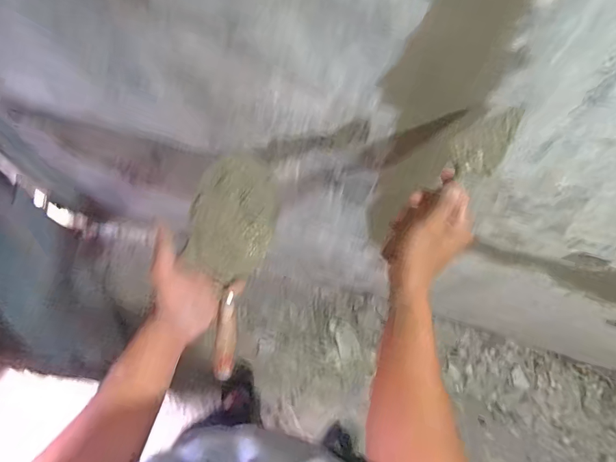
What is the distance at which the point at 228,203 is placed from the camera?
51.1cm

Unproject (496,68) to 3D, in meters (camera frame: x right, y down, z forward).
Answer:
(0.224, -0.193, 0.483)

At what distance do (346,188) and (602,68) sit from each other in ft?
1.59

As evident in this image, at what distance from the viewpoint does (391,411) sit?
16.86 inches

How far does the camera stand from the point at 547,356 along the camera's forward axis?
4.629 ft

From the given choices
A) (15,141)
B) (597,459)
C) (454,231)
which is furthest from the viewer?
(597,459)

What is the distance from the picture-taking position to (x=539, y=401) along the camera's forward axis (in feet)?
4.50

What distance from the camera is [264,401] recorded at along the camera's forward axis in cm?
142.6

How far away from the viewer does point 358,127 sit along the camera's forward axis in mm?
663

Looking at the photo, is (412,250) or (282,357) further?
(282,357)

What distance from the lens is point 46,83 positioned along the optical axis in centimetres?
89.0

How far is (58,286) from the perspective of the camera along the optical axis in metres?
1.05

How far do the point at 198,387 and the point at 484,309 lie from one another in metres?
1.03

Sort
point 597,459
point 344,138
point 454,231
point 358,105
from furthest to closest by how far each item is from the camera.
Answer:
point 597,459 → point 344,138 → point 358,105 → point 454,231

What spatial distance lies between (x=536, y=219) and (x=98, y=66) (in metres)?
0.85

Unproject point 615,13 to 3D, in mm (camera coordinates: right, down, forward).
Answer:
(293, -208, 388)

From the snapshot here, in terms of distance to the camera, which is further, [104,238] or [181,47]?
[104,238]

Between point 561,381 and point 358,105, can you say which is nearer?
point 358,105

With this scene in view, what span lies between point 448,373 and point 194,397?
881 millimetres

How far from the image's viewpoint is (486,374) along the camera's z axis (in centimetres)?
140.3

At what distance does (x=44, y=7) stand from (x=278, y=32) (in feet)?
1.37

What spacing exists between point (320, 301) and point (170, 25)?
1104 mm

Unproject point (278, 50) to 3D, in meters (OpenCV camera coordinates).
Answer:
(-0.041, -0.254, 0.572)
